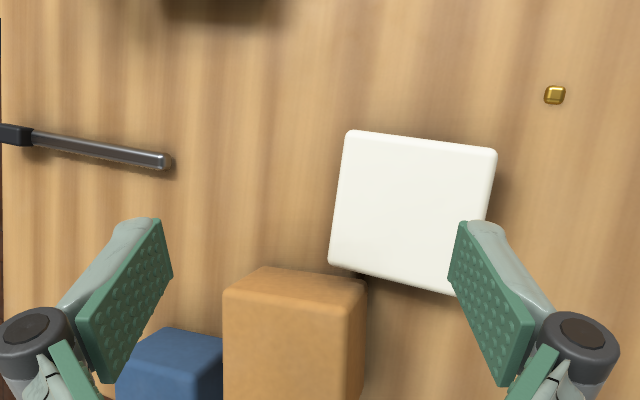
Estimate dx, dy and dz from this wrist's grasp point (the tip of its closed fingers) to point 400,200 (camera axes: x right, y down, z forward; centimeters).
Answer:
(4.9, -1.6, 8.9)

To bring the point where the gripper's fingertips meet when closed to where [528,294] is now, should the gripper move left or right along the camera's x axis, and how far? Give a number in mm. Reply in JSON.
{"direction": "right", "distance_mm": 55}

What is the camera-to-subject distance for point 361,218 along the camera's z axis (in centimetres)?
23.3

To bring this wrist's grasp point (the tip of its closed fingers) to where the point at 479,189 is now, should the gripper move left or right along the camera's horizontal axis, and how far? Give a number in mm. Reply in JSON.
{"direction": "right", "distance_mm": 88}

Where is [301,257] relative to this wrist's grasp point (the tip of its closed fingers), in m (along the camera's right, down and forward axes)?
(-0.010, 0.024, 0.142)

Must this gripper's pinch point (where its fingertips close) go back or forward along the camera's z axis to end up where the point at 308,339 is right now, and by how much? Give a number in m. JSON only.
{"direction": "forward", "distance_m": 0.086}

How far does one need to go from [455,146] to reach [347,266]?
0.093 metres

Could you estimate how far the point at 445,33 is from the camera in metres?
0.229

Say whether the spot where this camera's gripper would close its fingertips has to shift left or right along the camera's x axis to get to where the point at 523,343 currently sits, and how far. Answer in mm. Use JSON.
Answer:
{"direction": "right", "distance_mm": 52}

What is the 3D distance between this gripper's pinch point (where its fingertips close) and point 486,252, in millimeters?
55

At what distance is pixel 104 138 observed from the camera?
0.325 m

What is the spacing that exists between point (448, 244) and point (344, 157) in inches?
3.01

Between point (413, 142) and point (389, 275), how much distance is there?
0.078 metres

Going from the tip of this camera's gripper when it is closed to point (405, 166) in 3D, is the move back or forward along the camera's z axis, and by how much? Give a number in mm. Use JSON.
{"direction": "forward", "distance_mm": 86}

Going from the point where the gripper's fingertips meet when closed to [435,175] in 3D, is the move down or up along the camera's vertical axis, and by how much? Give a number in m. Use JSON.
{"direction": "up", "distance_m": 0.029}

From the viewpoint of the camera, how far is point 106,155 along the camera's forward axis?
0.309 meters

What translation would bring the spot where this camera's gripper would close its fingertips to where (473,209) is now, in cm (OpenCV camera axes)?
(8.5, -1.1, 7.6)

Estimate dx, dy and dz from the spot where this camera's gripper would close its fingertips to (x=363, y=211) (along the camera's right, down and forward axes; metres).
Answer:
(0.029, -0.009, 0.097)

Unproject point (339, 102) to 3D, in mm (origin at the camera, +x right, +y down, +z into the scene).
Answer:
(13, -63, 255)

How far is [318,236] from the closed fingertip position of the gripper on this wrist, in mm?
136
